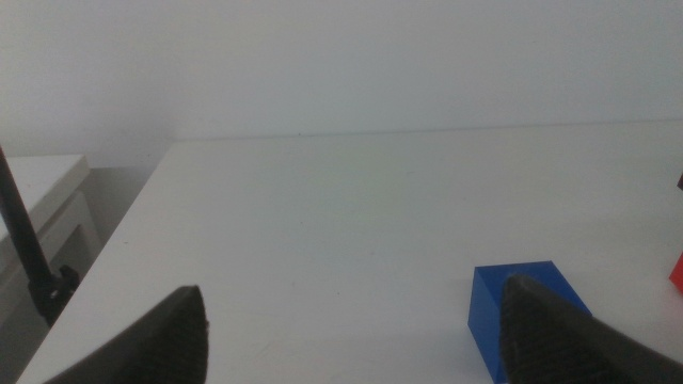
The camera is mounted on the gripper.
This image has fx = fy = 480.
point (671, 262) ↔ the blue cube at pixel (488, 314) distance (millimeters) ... 192
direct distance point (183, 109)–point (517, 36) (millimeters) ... 414
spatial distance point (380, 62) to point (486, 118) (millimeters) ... 158
